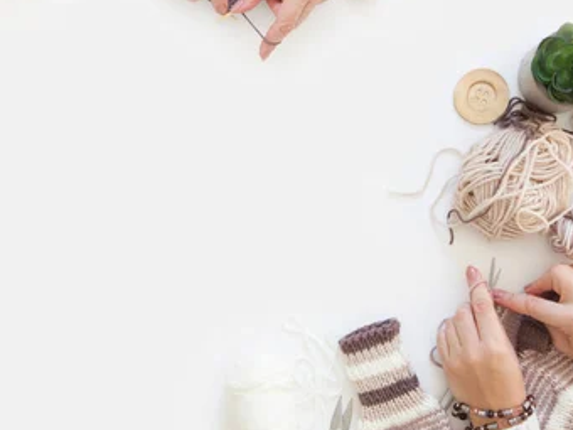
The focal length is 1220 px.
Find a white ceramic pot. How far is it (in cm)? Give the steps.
Position in the image: (541, 93)
Edge pixels: (518, 71), (570, 110)
Apparent span = sqrt((570 - 518)^2 + (110 - 71)^2) = 65 px
Physical span ≈ 6.9 cm
Depth = focal length * physical span / apparent span = 1220 * 6.9 / 65 = 129.5 cm
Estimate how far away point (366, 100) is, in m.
1.327
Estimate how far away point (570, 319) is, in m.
1.267
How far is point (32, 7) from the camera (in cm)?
132.5
